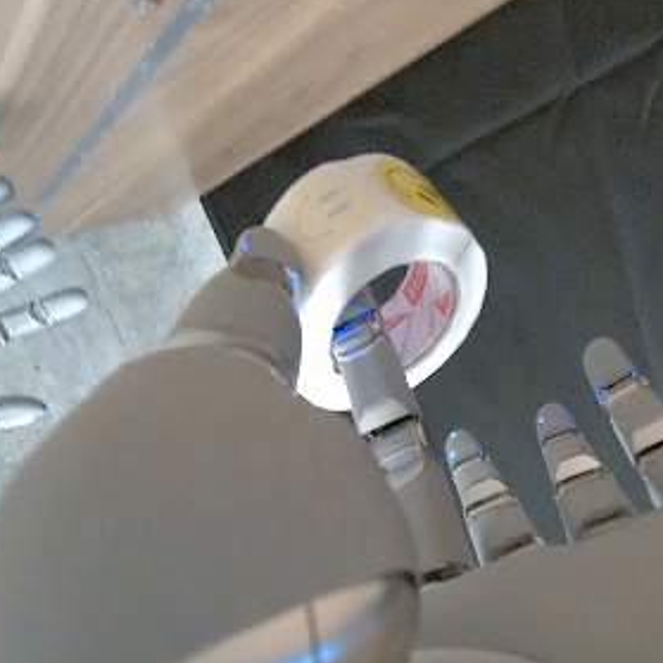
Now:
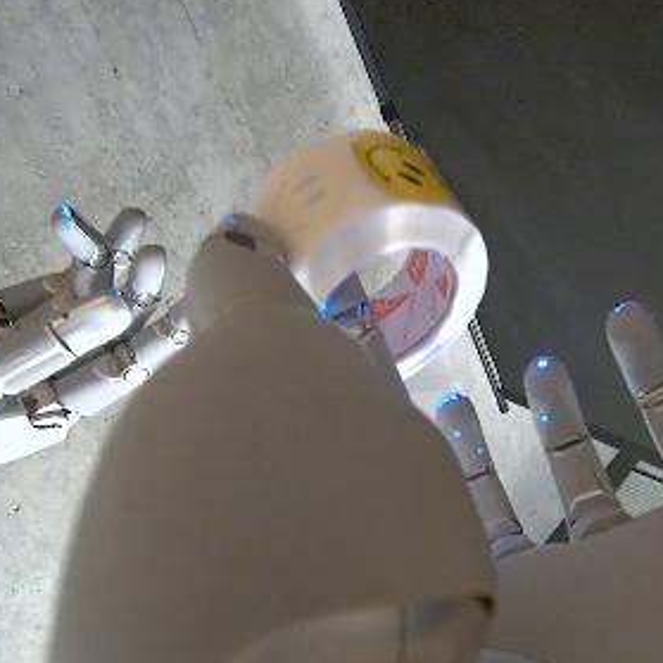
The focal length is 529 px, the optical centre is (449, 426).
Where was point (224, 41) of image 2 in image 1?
[143, 341]
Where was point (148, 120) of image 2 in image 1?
[59, 404]
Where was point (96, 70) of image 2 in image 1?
[16, 366]
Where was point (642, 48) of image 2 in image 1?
[476, 363]
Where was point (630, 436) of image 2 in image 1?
out of view
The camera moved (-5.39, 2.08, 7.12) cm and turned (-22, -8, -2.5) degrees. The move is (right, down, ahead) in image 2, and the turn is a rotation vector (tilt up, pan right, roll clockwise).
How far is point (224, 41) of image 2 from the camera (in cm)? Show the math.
Match in image 1: (143, 341)
Lens distortion: small, but non-square pixels can throw off triangulation
Estimated depth ≈ 73.5 cm
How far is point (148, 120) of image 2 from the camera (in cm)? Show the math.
Match in image 1: (59, 404)
Lens distortion: small, but non-square pixels can throw off triangulation
Estimated depth ≈ 71.0 cm
